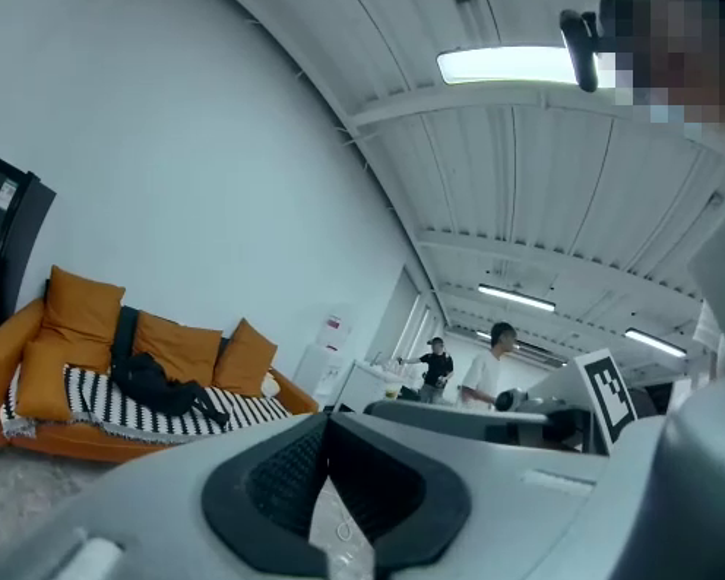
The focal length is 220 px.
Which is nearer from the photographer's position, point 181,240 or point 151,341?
point 151,341

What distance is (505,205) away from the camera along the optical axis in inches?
86.73

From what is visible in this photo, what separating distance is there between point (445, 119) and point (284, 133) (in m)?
1.321

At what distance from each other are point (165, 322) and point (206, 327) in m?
0.354

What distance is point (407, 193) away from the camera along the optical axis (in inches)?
107.58

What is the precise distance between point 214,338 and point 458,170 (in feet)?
8.553

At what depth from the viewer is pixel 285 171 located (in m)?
1.569

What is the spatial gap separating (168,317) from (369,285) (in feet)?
7.302

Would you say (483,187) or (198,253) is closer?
(198,253)

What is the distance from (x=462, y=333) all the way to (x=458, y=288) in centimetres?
160.2

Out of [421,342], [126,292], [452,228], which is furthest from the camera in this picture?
[421,342]

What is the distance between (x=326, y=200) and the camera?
1990mm

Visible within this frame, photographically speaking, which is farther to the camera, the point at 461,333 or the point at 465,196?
the point at 461,333

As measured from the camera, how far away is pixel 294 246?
1786 mm

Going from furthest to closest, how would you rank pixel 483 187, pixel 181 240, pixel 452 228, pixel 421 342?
pixel 421 342
pixel 452 228
pixel 483 187
pixel 181 240

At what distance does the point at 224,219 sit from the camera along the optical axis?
1.259 m

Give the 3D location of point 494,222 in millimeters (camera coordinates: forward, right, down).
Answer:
(2530, 1619, -823)

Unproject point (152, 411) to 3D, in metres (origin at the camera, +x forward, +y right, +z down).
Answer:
(0.603, -0.879, 0.517)

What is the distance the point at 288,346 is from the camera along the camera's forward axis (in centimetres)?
193.2

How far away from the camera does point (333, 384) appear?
210.8cm

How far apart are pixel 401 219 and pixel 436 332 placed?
141.77 inches

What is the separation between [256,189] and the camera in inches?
55.28

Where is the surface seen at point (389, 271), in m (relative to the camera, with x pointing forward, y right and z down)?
(3.220, 0.392, -0.276)
